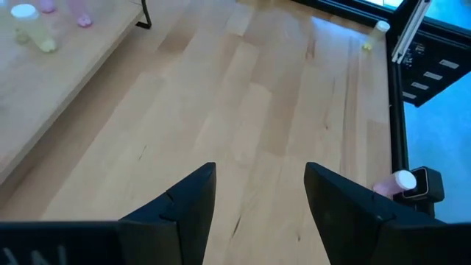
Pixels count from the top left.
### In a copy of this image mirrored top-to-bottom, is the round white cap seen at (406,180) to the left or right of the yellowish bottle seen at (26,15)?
right

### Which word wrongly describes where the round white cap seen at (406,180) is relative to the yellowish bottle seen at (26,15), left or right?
left

